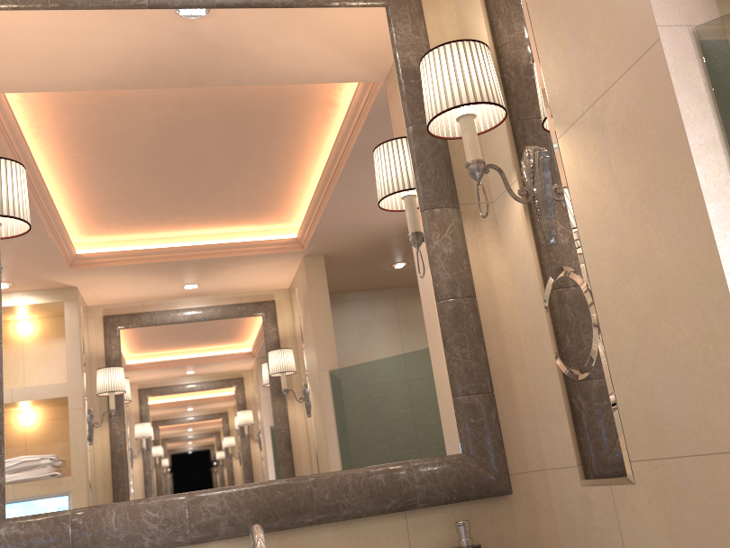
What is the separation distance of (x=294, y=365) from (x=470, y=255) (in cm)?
50

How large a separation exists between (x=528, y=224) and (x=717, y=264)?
0.62m

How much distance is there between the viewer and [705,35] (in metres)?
4.00

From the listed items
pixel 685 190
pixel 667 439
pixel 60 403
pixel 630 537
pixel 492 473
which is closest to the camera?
pixel 685 190

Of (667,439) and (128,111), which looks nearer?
(667,439)

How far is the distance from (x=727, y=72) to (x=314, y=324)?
3099mm

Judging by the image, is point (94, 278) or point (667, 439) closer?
point (667, 439)

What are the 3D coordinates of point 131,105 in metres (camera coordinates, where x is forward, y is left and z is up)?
(1.82, 0.54, 0.39)

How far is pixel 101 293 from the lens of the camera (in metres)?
1.69

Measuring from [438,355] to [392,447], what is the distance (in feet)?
0.76

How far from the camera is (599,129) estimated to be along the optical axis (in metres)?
1.46

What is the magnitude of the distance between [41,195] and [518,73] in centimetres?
108

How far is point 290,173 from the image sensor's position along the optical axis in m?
1.85

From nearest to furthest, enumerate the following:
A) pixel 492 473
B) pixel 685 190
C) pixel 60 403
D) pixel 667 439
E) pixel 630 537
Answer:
pixel 685 190 → pixel 667 439 → pixel 630 537 → pixel 60 403 → pixel 492 473

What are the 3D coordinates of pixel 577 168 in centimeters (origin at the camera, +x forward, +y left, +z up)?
(155, -41, 20)

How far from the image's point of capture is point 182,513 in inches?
62.6

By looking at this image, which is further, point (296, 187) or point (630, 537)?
point (296, 187)

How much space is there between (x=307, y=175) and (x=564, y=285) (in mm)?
638

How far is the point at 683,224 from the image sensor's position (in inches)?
49.3

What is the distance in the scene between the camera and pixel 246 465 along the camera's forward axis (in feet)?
5.44

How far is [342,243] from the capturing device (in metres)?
1.83

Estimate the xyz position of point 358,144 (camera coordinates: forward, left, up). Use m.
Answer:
(1.91, 0.02, 0.31)

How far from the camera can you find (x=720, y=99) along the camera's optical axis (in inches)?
155
